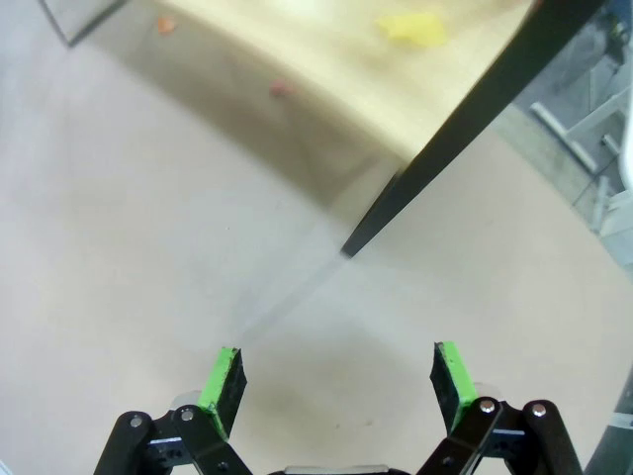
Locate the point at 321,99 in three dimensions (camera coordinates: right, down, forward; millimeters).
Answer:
(2, -61, 141)

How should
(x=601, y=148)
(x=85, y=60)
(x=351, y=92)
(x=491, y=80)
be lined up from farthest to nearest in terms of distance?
(x=601, y=148), (x=85, y=60), (x=351, y=92), (x=491, y=80)

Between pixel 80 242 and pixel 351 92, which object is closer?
pixel 351 92

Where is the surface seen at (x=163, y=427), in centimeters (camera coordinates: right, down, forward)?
(-4.6, 5.5, 9.0)

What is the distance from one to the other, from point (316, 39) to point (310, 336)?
21.4cm

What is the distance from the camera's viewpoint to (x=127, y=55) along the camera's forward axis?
307 mm

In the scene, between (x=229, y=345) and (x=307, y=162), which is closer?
(x=229, y=345)

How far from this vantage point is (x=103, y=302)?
0.859 ft

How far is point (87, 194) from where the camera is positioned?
0.277m

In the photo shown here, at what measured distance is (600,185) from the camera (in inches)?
52.67

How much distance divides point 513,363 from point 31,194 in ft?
1.634

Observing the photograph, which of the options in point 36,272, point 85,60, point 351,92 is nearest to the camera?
point 351,92

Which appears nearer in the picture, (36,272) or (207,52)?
(36,272)

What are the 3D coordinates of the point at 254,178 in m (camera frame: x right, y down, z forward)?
(-0.052, -0.057, 0.296)

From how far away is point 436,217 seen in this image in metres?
0.308

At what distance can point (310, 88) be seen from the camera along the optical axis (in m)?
0.140

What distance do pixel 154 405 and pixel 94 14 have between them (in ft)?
1.470

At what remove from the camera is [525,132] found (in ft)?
4.578

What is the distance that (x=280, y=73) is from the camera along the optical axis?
0.143 metres

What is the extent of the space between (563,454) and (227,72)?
0.368m

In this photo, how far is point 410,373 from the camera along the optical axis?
0.917 feet

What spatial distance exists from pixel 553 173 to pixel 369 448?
1.600 meters

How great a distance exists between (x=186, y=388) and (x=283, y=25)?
26.1 centimetres
